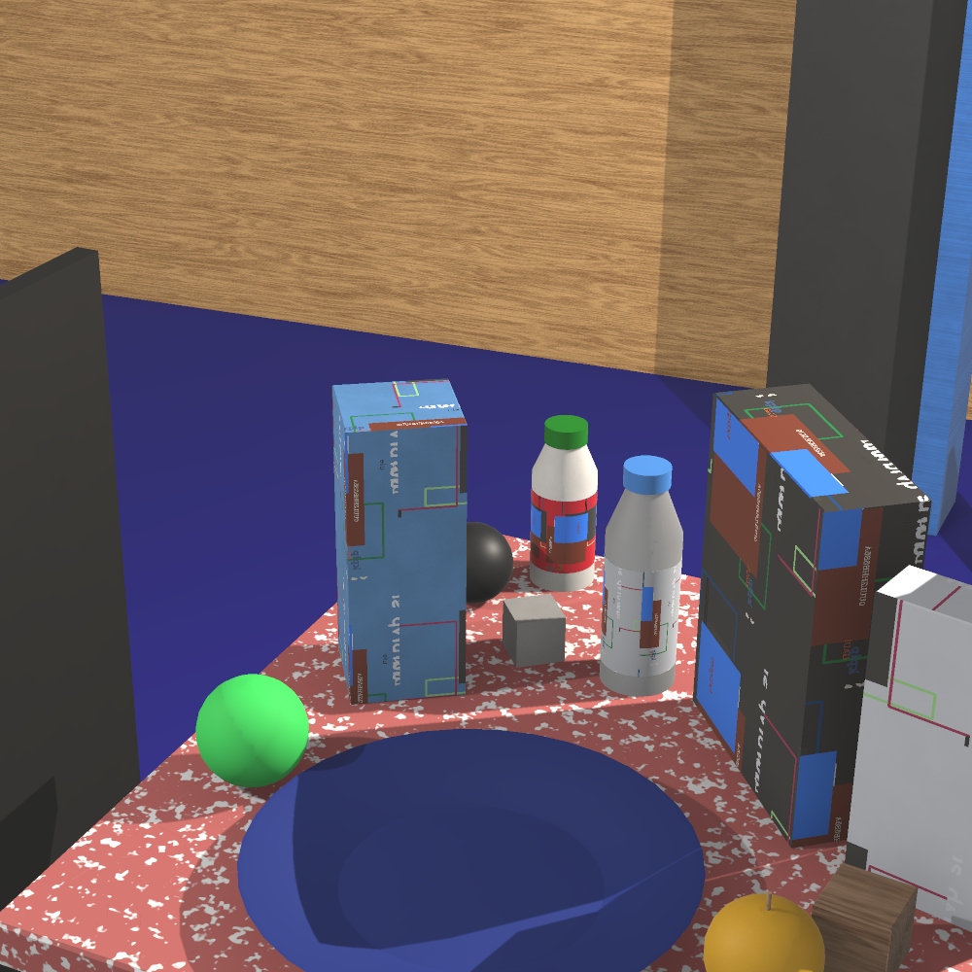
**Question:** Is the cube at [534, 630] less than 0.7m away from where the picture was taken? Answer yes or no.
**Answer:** no

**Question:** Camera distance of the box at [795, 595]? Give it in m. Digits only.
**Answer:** 1.072

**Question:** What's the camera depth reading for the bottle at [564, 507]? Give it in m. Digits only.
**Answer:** 1.357

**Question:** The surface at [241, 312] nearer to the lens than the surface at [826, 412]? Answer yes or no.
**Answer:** no

